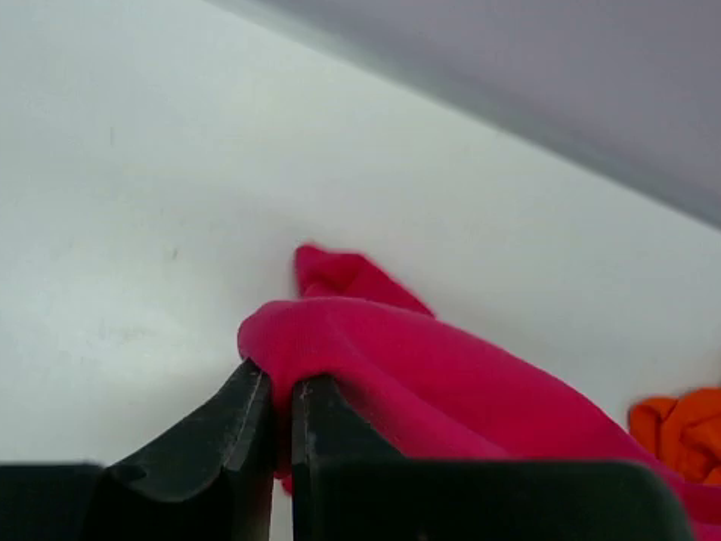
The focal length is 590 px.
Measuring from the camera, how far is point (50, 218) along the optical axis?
0.546 metres

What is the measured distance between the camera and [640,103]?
0.682m

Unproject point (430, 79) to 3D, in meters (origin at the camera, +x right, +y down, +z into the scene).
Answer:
(0.081, -0.225, 0.713)

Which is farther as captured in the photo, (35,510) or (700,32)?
(700,32)

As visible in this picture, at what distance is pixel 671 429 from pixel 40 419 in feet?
2.306

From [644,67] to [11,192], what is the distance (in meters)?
0.641

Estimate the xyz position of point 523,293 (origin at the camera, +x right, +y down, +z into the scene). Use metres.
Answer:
(0.198, 0.029, 0.741)

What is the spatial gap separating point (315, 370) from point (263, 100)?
0.594 m

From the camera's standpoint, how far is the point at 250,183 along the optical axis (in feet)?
2.088

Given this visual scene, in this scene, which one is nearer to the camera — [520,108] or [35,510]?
[35,510]

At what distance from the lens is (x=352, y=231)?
670 mm

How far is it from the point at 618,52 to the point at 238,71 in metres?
0.398

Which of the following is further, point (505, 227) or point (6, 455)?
point (505, 227)

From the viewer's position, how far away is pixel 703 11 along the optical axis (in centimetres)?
55.5

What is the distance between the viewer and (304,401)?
104 mm

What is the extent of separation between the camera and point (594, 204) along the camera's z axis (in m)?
0.822

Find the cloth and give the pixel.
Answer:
(437, 375)

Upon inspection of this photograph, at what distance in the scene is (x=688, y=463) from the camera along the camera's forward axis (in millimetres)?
713
